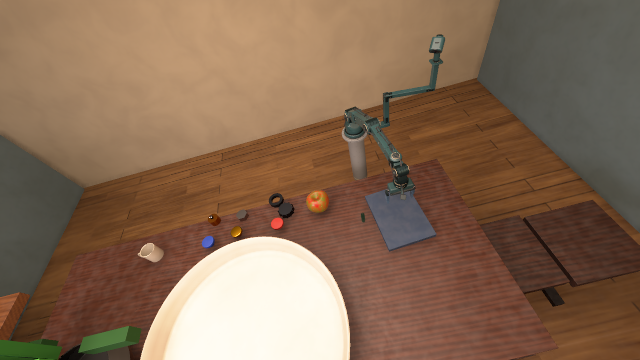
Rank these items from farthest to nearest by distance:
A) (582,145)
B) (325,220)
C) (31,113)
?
(31,113)
(582,145)
(325,220)

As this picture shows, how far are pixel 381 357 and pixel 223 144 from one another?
2.94 meters

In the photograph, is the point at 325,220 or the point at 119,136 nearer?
the point at 325,220

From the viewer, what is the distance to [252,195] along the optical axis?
283.9 centimetres

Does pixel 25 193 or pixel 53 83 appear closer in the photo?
pixel 53 83

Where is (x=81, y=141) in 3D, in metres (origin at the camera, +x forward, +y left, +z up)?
(2.970, 2.681, 0.433)

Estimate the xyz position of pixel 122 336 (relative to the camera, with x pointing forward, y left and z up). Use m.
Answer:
(1.149, 0.859, -0.680)

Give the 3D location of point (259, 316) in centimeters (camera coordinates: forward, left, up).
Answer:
(130.9, 30.0, -67.6)

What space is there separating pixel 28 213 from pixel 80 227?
45.2 centimetres

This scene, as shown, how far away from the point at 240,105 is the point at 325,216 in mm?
1973

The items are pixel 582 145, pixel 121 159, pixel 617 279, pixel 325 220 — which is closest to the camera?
pixel 325 220

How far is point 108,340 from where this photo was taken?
1150mm

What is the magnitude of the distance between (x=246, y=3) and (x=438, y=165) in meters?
2.06

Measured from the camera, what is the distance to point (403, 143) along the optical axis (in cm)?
285.7

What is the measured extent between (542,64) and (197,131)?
3.52 m

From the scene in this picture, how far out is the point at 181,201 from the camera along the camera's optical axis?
2995 mm

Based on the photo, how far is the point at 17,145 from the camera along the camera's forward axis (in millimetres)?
2871

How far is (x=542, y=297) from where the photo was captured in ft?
5.86

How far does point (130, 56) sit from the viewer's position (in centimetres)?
240.5

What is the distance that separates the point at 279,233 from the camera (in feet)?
5.22

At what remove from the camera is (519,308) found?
1133mm

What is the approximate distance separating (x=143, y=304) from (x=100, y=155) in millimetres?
2532

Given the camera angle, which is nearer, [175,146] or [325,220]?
[325,220]
